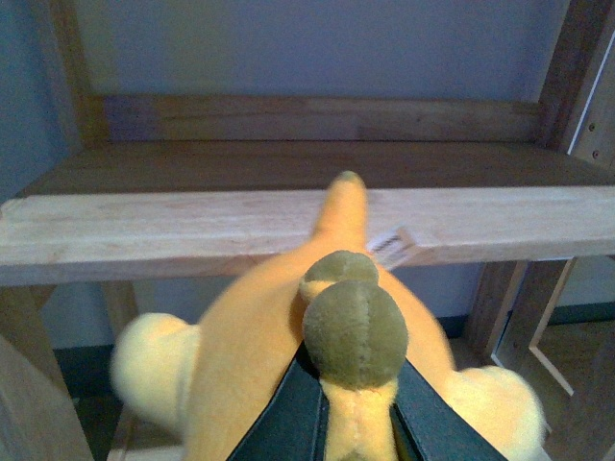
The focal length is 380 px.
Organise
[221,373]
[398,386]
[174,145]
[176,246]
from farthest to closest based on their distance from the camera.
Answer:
[174,145] > [176,246] > [221,373] > [398,386]

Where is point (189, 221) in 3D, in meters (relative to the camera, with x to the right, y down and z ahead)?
(-0.091, -0.010, 0.294)

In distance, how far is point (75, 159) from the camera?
41.7cm

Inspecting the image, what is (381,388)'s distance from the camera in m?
0.071

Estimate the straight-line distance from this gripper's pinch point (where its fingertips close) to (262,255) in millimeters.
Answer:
161

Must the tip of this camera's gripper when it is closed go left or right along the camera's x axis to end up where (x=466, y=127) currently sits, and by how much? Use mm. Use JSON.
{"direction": "right", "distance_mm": 226}

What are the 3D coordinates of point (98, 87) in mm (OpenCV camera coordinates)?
(-267, -188, 484)

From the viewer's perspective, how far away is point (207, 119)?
1.636 feet

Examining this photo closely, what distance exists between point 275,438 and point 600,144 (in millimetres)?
643

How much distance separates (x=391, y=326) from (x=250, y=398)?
0.047 m

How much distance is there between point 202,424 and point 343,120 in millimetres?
471

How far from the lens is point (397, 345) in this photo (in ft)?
0.228

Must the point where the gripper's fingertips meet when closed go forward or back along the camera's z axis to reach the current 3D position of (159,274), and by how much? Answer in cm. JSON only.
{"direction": "forward", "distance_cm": 15.1}

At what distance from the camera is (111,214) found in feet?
0.979

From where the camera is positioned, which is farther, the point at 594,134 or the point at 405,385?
the point at 594,134

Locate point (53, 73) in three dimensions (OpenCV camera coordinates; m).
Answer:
(-0.287, -0.182, 0.427)

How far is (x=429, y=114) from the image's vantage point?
54.1 cm

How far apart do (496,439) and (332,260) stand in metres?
0.087

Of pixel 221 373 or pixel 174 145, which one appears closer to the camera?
pixel 221 373

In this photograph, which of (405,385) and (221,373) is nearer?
(405,385)

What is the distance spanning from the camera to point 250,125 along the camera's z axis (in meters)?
0.509

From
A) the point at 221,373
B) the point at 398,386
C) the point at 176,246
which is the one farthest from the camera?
the point at 176,246

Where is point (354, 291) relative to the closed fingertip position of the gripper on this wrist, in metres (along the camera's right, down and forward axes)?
(0.001, -0.011, -0.026)

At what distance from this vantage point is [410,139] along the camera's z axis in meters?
0.552

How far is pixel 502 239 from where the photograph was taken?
0.965ft

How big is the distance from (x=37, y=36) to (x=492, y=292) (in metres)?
0.779

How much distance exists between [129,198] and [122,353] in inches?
8.06
